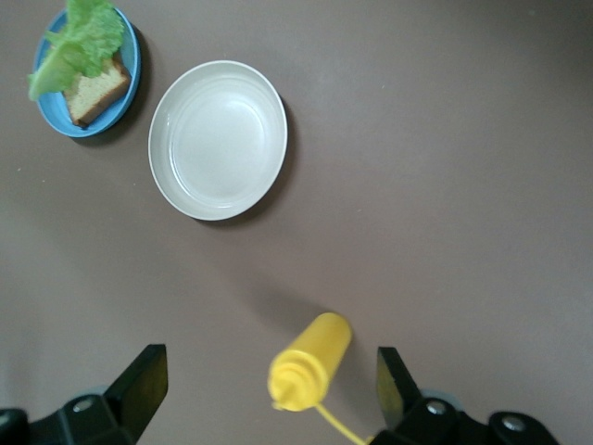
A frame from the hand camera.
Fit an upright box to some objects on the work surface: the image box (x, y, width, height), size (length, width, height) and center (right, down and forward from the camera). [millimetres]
yellow squeeze bottle: [268, 312, 84, 100], [45, 43, 154], [24, 123, 343] mm
white plate: [148, 61, 139, 160], [193, 189, 24], [-101, -102, 459] mm

